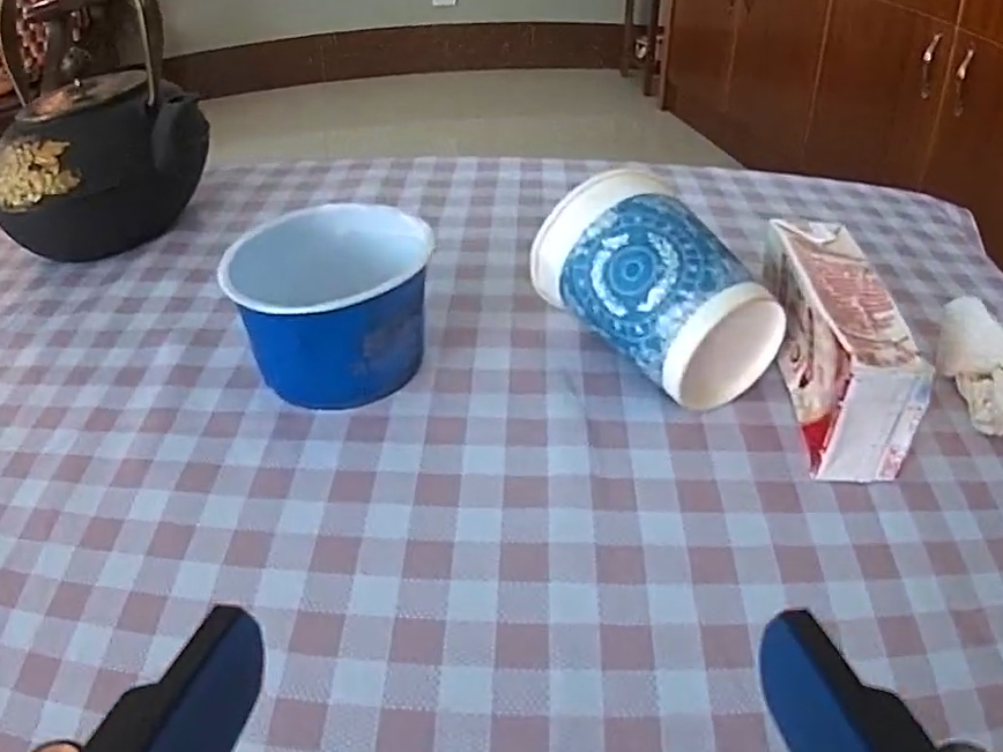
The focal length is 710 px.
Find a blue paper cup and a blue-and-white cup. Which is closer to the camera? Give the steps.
Blue paper cup: pixel (322, 282), depth ≈ 28.5 cm
Blue-and-white cup: pixel (624, 255), depth ≈ 25.1 cm
Compare the depths: 25.1 < 28.5
Answer: blue-and-white cup
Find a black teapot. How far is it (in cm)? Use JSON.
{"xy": [97, 162], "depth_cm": 31.2}
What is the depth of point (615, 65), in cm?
244.4
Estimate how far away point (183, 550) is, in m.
0.211
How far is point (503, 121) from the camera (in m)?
1.921
